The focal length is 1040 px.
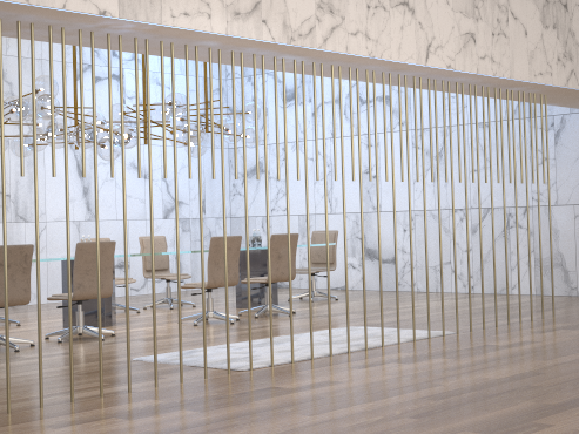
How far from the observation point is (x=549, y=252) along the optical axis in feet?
48.1

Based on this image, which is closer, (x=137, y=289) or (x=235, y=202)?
(x=137, y=289)

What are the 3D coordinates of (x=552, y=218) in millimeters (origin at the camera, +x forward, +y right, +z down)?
(14600, 3639, 21)

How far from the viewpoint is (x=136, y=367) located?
8.32 meters

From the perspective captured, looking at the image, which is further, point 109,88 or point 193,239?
point 193,239

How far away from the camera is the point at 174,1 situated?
7.13 metres

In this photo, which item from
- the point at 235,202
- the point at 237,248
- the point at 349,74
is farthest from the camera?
the point at 235,202

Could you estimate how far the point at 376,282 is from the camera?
655 inches

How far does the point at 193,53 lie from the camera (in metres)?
8.27

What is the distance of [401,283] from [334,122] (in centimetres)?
784

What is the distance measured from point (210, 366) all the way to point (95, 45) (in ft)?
8.68

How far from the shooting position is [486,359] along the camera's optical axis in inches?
326

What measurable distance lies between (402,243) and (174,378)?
29.6 ft

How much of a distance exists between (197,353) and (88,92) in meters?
8.51

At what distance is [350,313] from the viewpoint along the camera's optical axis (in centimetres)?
1267

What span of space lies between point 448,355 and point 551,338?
4.94 feet

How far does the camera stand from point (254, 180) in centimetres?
1838

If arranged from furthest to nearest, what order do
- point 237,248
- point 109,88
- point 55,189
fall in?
point 55,189, point 237,248, point 109,88

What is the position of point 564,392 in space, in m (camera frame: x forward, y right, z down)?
(6.68, 1.73, 1.11)

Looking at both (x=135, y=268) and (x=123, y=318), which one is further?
(x=135, y=268)

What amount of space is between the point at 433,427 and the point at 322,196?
11.8 meters

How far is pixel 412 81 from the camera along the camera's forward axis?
1045 centimetres

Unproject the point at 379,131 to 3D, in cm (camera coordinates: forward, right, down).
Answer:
(1654, 143, -135)
